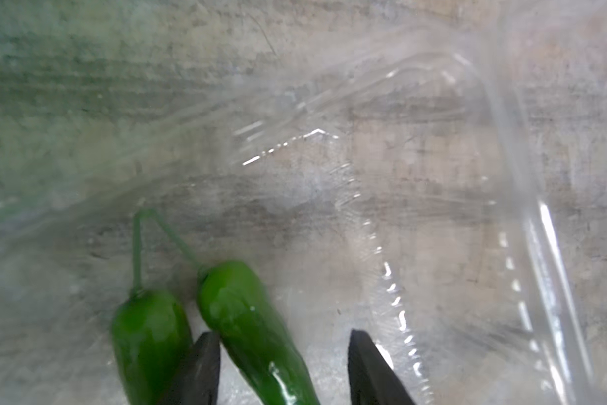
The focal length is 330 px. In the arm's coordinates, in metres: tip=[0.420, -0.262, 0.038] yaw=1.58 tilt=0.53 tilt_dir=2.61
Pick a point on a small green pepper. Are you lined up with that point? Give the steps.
Small green pepper: at (236, 308)
Spot straight below the gripper: (284, 348)
Error right in the picture ≈ -0.013 m
Error up in the picture ≈ 0.011 m
Picture right, in the arm's axes = (cos(yaw), sin(yaw)) = (cos(1.58), sin(1.58)) = (-0.009, 1.000)
Picture up, in the arm's axes = (-sin(yaw), cos(yaw)) = (-1.000, -0.009)
Move = error right · picture right + error up · picture up = -0.013 · (-0.009, 1.000) + 0.011 · (-1.000, -0.009) = (-0.011, -0.013) m
New position = tip + move = (0.420, -0.262) + (-0.011, -0.013) = (0.409, -0.275) m
Distance to move = √((-0.011)² + (-0.013)²) = 0.017 m
Lined up (within 0.02 m)? 0.017 < 0.02, so yes
